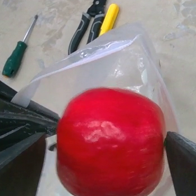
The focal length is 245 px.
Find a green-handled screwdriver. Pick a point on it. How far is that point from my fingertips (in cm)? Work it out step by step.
Where the fingertips would meet: at (103, 137), depth ≈ 14.6 cm
Green-handled screwdriver: at (16, 60), depth ≈ 53.5 cm
Forward = object depth - fingertip depth = 53.5 - 14.6 = 38.9 cm
Right of the fingertips ≈ -19.8 cm
Down from the fingertips ≈ -7.3 cm
Total distance = √(forward² + right² + down²) = √(38.9² + (-19.8)² + (-7.3)²) = 44.3 cm
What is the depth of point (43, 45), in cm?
53.3
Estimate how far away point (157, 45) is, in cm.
40.6
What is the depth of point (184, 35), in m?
0.390
